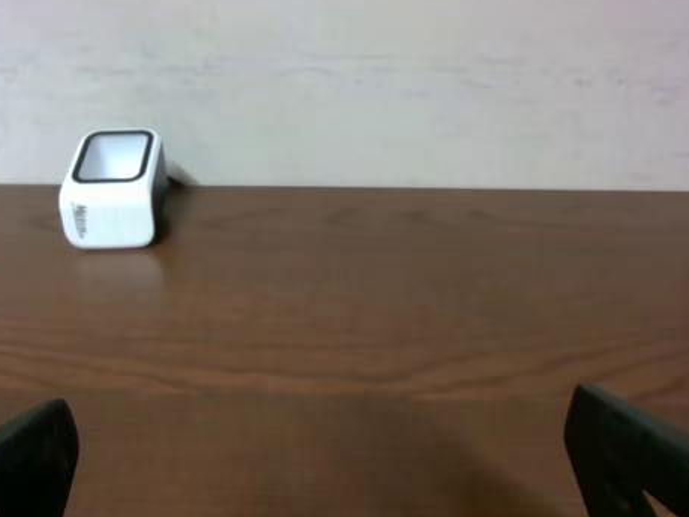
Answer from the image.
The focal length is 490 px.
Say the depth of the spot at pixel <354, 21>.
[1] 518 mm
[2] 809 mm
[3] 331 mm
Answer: [1]
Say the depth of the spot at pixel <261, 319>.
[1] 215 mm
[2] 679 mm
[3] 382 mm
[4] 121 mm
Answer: [3]
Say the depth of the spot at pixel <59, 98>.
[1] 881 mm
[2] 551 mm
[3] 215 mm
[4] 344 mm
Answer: [2]
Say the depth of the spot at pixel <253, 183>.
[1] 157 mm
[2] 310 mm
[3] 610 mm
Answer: [3]
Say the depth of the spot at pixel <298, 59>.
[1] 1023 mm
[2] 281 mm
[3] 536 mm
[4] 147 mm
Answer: [3]
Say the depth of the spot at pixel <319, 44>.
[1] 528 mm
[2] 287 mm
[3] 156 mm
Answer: [1]
